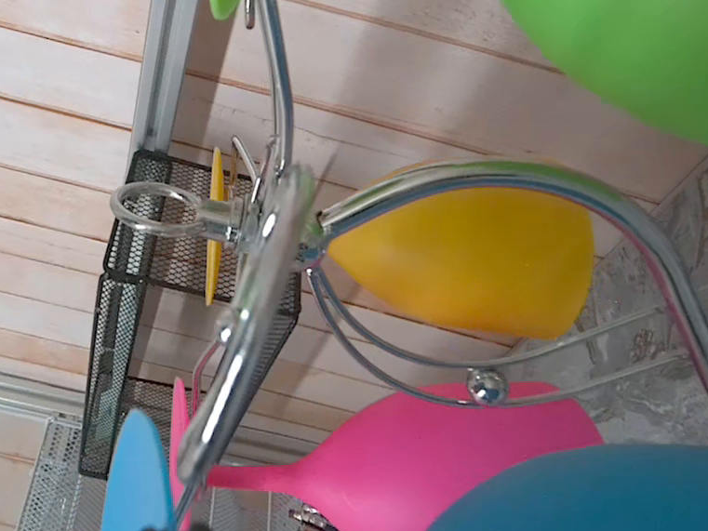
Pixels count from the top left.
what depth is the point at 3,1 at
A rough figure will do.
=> 40 centimetres.
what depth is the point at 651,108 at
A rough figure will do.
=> 18 centimetres.
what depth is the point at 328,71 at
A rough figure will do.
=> 46 centimetres.
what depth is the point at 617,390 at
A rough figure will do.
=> 54 centimetres.
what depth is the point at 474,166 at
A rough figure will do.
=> 20 centimetres.
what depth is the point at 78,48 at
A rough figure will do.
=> 43 centimetres.
